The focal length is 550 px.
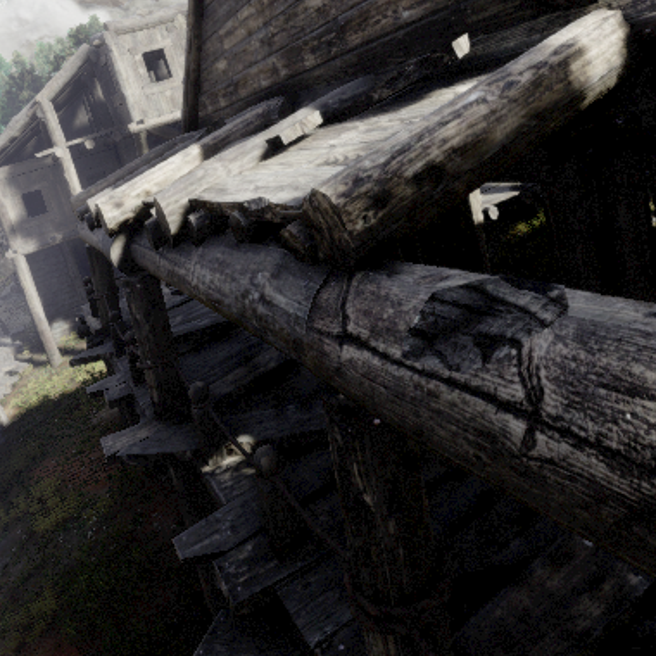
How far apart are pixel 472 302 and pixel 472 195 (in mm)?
9372

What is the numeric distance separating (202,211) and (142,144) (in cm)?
1371

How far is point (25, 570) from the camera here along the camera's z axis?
1076cm

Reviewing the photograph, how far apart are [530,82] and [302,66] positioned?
3869mm

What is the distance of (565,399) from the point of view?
55.7 inches

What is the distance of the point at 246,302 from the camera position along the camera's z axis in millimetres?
3103

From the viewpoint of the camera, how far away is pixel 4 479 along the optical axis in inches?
550

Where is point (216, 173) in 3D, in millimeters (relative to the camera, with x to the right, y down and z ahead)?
(-907, -1261, 4276)

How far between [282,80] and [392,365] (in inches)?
218

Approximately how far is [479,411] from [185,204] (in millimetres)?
3172

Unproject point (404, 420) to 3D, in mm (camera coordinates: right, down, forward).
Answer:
(239, 291, 1955)

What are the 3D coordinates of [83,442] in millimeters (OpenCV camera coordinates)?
(-6443, 2966, 14257)

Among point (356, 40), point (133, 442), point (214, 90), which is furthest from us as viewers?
point (214, 90)

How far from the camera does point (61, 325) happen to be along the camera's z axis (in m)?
21.9

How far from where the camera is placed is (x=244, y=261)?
3.24 m

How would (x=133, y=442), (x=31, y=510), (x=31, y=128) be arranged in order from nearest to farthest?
(x=133, y=442) < (x=31, y=510) < (x=31, y=128)

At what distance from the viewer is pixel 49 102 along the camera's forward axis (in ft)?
52.1

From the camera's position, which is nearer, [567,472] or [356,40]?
[567,472]

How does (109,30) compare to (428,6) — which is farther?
(109,30)

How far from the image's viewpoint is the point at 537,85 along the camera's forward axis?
2733 millimetres

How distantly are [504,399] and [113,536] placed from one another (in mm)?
10457

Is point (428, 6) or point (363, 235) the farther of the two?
point (428, 6)

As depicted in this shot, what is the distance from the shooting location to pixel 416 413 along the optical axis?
1861mm
